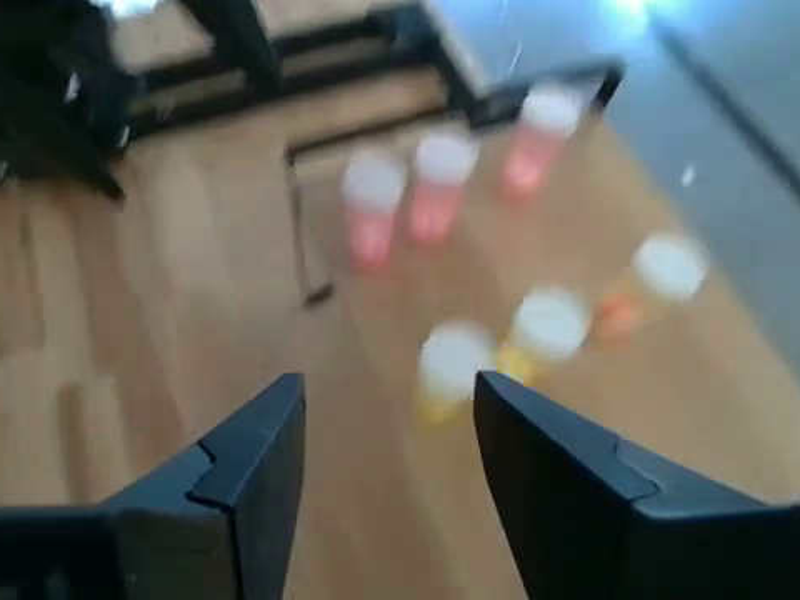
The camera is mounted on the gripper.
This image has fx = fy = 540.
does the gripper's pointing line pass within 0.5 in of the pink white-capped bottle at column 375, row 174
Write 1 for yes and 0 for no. 0
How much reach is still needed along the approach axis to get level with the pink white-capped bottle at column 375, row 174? 5.7 in
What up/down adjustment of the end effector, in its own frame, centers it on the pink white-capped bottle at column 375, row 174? up by 1.0 in
